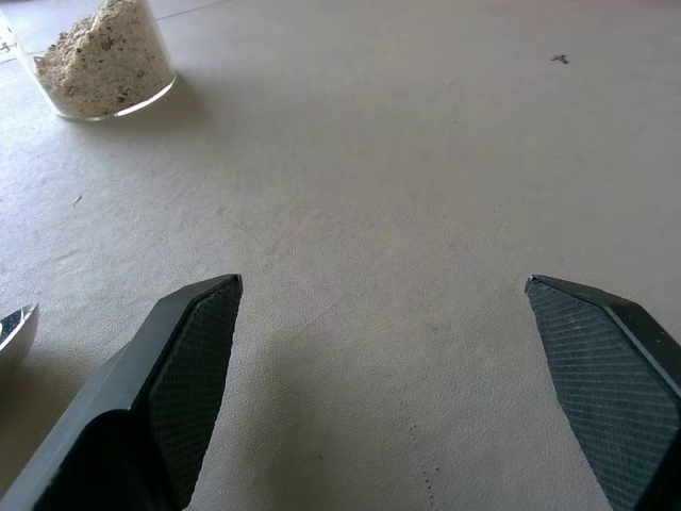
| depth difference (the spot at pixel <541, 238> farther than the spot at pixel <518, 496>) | 41 millimeters |
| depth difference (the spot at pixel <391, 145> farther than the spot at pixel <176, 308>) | 81 millimeters |
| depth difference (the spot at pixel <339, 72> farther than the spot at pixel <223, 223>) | 56 millimeters |
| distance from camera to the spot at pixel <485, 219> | 129 millimeters |
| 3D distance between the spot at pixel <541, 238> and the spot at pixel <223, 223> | 100 millimeters |
